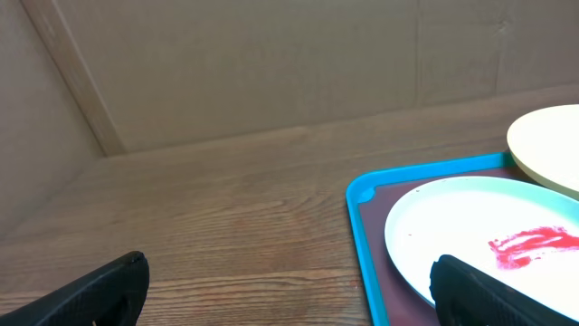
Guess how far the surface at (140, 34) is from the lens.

The camera is 0.559 m from the surface at (140, 34).

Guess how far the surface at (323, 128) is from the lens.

The camera is 0.581 m from the surface at (323, 128).

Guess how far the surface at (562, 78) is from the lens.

The camera is 0.544 m from the surface at (562, 78).

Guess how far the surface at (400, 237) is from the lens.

The camera is 0.299 m from the surface at (400, 237).

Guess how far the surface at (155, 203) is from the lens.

The camera is 0.469 m from the surface at (155, 203).

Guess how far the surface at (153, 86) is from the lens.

The camera is 0.607 m from the surface at (153, 86).

